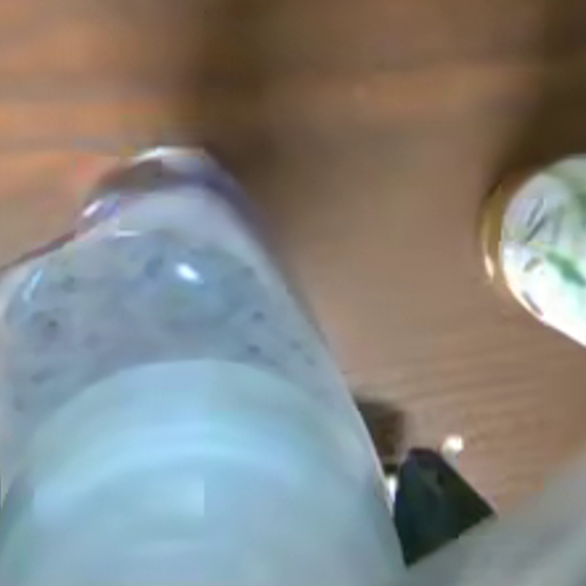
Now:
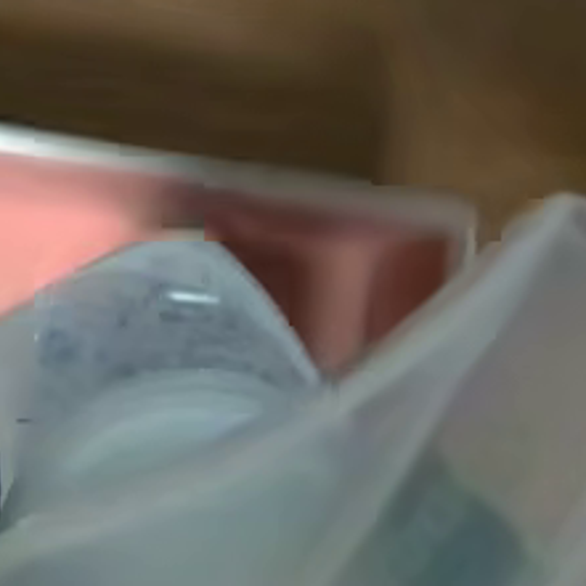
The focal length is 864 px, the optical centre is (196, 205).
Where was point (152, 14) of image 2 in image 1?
out of view
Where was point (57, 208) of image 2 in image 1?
out of view
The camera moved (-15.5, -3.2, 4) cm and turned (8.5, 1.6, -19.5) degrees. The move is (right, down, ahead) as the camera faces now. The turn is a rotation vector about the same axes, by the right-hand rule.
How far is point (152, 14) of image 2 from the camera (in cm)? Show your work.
In image 1: out of view, so can't triangulate
Estimated depth ≈ 26.6 cm
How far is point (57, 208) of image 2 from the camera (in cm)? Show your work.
In image 1: out of view, so can't triangulate
Estimated depth ≈ 24.8 cm
